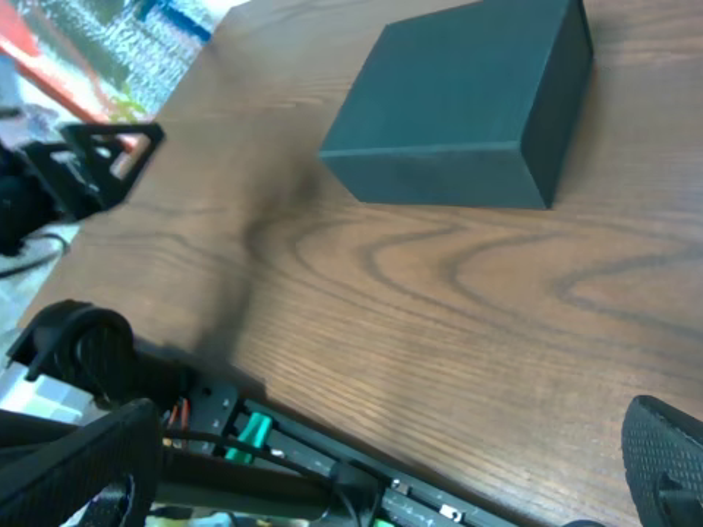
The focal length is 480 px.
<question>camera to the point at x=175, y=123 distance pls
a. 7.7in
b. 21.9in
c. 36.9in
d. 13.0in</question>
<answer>c</answer>
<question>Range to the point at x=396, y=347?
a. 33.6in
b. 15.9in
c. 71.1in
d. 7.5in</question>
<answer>b</answer>
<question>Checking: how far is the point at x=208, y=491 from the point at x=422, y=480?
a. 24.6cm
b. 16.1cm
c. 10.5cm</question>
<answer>b</answer>
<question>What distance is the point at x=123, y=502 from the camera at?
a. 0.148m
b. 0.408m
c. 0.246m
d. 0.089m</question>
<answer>d</answer>
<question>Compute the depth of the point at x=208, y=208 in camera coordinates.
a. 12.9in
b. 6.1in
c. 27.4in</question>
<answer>c</answer>
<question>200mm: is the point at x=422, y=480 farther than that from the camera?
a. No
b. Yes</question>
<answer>b</answer>
